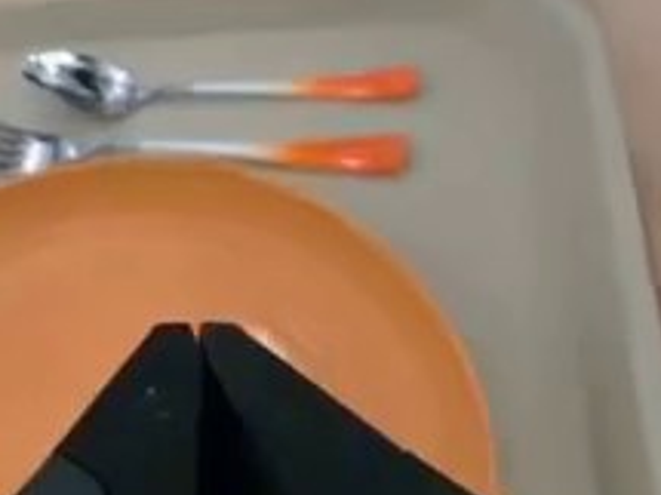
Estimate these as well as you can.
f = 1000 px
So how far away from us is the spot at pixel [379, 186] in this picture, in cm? ~41.5 centimeters
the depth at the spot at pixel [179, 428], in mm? ~79 millimeters
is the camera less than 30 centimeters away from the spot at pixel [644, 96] no
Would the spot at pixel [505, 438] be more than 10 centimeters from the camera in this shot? yes
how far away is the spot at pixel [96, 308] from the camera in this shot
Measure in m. ~0.376 meters
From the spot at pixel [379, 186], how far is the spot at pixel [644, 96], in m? ~0.114 meters
